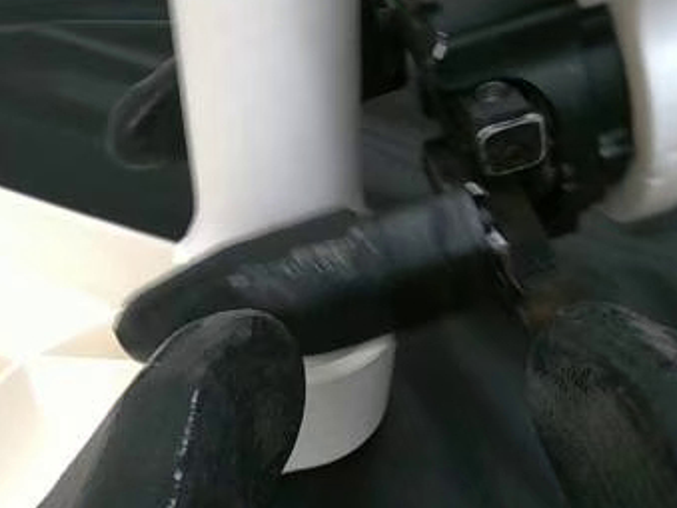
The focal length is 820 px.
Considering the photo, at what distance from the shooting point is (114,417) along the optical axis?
73mm

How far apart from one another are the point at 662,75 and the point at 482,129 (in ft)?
0.110

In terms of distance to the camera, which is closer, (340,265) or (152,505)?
(152,505)

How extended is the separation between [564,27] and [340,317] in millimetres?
67

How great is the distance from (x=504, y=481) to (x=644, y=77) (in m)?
0.121

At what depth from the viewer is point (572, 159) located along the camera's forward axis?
156 millimetres

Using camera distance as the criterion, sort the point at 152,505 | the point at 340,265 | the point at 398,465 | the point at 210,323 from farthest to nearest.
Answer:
the point at 398,465 > the point at 340,265 > the point at 210,323 > the point at 152,505

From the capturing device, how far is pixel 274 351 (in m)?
0.094

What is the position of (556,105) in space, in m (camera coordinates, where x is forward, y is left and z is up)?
(0.150, -0.040, 0.027)

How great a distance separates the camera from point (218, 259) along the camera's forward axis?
144 millimetres

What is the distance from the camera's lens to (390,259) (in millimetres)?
140

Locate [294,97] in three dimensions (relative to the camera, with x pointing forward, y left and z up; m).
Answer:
(0.164, 0.009, 0.031)

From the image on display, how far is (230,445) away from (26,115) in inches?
12.76

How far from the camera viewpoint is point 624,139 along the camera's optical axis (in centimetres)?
15.4

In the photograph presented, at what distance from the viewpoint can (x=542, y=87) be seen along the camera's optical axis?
14.9 cm

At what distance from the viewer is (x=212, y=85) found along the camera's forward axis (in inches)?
6.50

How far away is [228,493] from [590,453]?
3.7cm

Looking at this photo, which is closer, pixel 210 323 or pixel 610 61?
pixel 210 323

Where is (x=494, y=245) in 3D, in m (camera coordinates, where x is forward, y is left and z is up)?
(0.145, -0.028, 0.001)

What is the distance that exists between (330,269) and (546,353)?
51mm

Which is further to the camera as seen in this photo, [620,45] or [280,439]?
[620,45]

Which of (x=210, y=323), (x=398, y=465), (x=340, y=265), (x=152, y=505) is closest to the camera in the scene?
(x=152, y=505)

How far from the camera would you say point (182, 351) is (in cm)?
8.3
